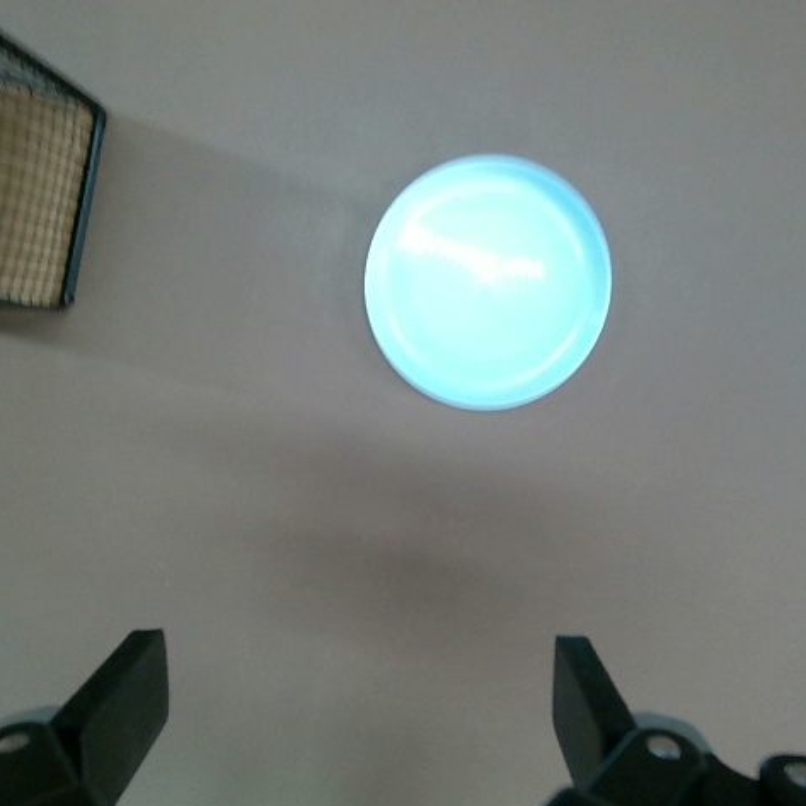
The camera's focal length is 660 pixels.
### In the wrist view, how should the gripper be shifted to sit in line with the light blue plate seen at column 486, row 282?
7.3 centimetres to the right, 11.9 centimetres up

### How far forward along the approach axis does the light blue plate sit relative to the gripper's fingertips?
36.0 centimetres

